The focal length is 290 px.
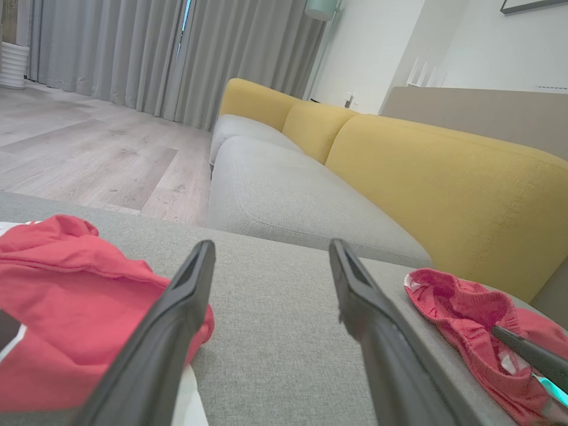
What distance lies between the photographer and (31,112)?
1878 millimetres

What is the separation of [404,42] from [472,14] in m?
0.386

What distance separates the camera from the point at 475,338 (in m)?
0.300

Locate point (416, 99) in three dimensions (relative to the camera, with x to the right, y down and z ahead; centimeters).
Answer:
(71.0, -61.3, 160.6)

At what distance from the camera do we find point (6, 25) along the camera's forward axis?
214.6 cm

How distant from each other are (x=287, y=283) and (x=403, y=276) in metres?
0.259

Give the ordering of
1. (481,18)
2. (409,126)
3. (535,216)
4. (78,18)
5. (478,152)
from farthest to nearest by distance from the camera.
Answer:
(78,18) > (481,18) > (409,126) > (478,152) > (535,216)

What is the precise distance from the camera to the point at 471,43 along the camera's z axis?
5.443ft

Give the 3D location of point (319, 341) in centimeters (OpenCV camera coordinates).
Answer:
(3.2, 11.7, 25.7)

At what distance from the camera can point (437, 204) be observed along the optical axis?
2.874 ft

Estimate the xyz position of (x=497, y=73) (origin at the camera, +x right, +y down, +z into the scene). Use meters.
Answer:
(1.052, -0.692, 1.465)

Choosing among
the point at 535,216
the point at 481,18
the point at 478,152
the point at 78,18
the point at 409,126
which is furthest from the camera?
the point at 78,18

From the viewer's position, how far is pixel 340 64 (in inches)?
104.55

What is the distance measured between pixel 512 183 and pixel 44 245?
0.885 m

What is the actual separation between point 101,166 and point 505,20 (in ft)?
7.148

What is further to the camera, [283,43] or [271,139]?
[283,43]

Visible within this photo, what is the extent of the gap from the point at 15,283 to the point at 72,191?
1.200m

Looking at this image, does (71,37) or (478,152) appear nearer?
(478,152)

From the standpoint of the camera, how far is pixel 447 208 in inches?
33.09

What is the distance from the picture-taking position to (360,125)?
1480 millimetres

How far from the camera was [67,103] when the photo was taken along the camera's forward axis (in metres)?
2.417

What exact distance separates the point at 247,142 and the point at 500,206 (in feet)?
3.255

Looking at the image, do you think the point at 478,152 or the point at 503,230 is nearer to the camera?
the point at 503,230
